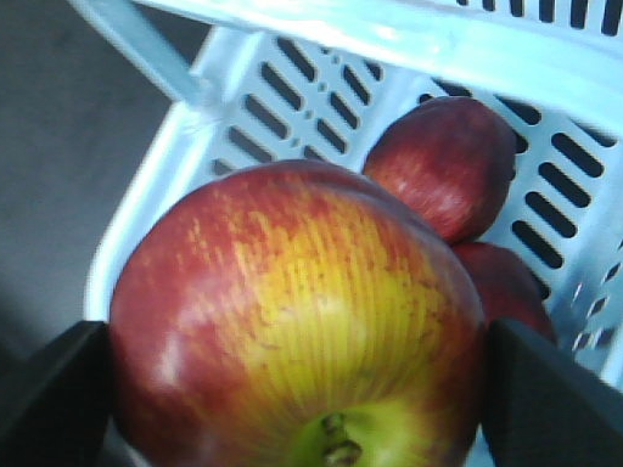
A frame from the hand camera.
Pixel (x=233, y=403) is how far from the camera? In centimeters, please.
around 9.6 centimeters
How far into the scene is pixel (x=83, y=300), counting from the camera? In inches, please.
around 16.6 inches
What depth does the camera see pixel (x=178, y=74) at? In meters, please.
around 0.222 meters
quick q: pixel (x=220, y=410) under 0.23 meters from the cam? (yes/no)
yes
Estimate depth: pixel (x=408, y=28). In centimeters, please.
around 12.4 centimeters
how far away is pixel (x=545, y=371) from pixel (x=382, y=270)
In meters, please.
around 0.030 meters
